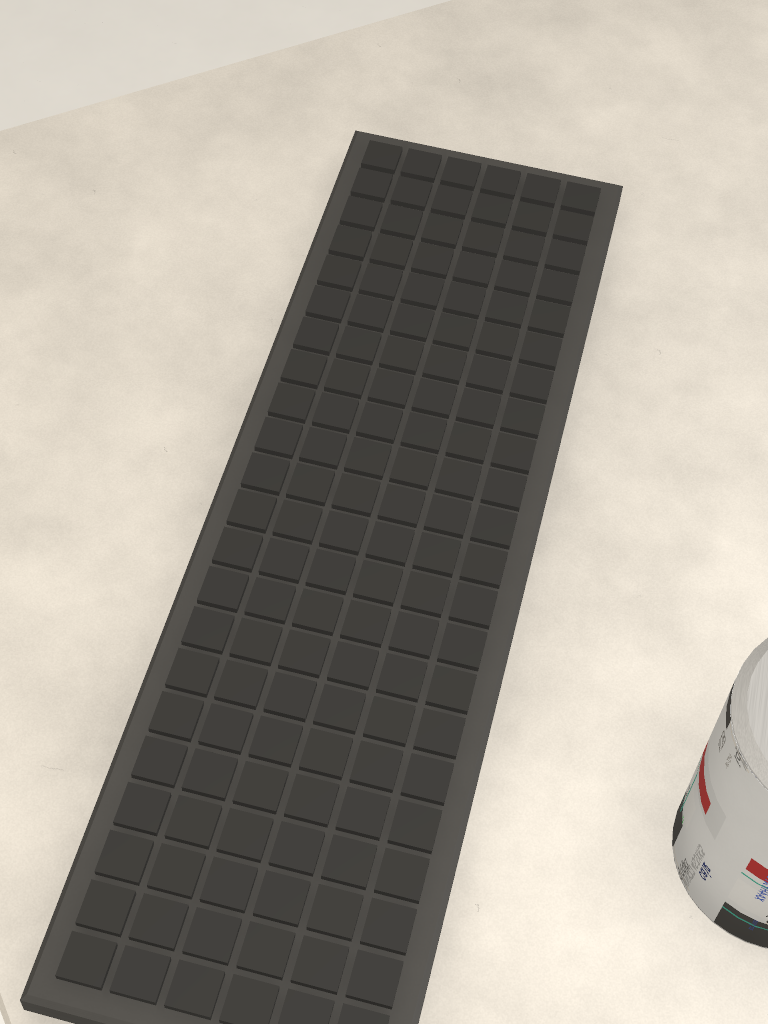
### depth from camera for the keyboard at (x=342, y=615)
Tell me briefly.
Approximately 640 mm.

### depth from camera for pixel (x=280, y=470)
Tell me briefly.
Approximately 674 mm.

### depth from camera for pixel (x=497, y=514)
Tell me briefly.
Approximately 666 mm.

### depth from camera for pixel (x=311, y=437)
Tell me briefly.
Approximately 684 mm.

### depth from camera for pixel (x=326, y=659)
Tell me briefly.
Approximately 629 mm.

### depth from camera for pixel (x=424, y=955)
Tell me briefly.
Approximately 566 mm.

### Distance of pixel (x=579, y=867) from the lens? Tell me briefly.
Looks like 601 mm.

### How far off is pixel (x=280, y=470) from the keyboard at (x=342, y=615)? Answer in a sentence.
It's about 71 mm.

